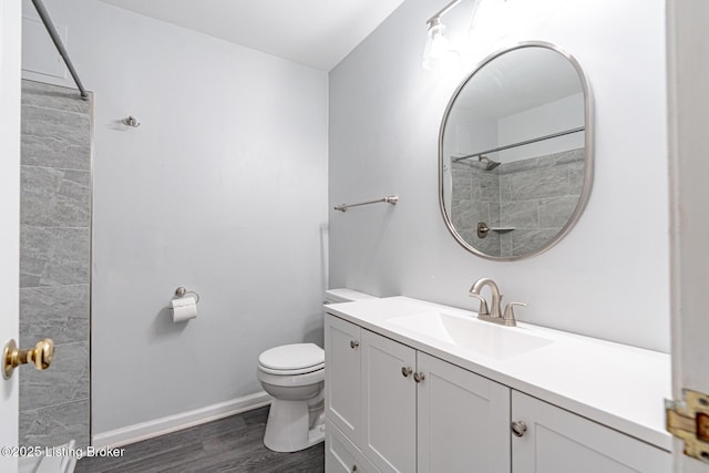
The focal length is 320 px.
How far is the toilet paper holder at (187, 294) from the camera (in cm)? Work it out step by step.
Endpoints: (174, 292), (199, 298)
Real size ≈ 16.0 cm
Apparent size = √((199 − 174)² + (298 − 292)²) = 26 px
Distance from the camera = focal length × real size / apparent size = 320 × 16.0 / 26 = 196.9 cm
